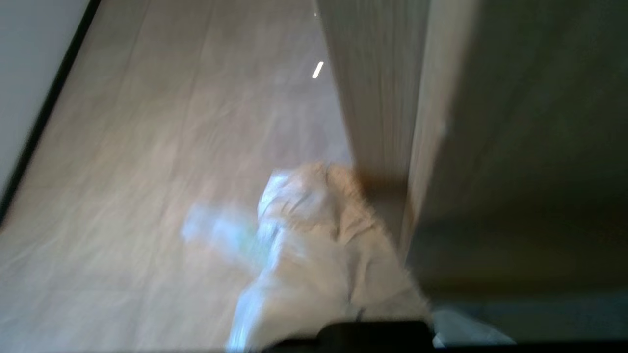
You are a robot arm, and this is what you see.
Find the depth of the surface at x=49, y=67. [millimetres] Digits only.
1279
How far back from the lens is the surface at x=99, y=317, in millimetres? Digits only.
1011
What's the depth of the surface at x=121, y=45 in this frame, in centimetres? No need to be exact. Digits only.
123
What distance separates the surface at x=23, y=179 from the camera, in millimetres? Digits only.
1182
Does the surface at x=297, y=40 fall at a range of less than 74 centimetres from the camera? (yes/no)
no
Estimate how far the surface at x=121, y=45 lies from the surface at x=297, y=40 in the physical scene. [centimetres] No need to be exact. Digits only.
71
